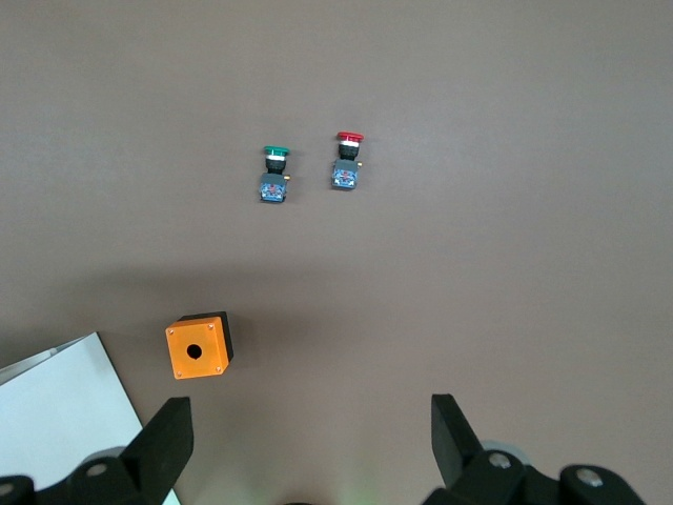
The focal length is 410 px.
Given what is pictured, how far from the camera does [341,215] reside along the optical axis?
0.62m

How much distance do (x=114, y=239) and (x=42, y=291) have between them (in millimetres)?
148

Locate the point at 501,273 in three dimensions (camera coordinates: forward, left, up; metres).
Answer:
(0.631, -0.252, -0.029)

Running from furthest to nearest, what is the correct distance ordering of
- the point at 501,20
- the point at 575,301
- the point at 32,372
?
the point at 575,301 > the point at 501,20 > the point at 32,372

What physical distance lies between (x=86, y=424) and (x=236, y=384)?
0.21 m

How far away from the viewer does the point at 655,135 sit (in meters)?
0.60

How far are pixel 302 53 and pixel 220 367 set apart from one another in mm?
471

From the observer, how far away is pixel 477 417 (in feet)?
2.19

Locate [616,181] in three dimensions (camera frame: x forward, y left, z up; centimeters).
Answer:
(60.8, -41.9, 11.0)

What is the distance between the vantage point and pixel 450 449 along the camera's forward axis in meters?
0.12

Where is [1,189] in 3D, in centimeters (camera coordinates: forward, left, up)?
(61.8, 51.7, 9.8)

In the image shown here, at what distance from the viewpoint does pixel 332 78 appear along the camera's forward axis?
23.22 inches

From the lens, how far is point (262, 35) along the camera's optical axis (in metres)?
0.58

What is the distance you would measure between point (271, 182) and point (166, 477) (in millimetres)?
492

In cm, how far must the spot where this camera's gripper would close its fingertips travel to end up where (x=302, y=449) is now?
58.3

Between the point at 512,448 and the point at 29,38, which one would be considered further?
the point at 512,448

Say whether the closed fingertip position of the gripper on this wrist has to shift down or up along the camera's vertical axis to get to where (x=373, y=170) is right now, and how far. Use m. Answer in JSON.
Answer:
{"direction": "up", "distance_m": 0.184}

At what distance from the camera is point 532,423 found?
0.67m

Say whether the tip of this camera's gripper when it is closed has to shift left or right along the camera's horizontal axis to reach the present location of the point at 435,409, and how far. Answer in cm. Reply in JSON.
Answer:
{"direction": "right", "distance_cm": 4.5}

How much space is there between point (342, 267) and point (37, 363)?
1.396 feet

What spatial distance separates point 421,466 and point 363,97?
0.60m

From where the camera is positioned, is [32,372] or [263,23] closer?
[32,372]

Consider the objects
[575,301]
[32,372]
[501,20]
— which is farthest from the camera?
[575,301]

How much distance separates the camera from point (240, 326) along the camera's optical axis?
2.124 feet

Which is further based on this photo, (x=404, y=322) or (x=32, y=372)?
(x=404, y=322)

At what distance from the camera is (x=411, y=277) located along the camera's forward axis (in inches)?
24.91

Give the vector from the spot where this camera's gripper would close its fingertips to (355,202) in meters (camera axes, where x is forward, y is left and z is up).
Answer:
(0.453, -0.036, 0.138)
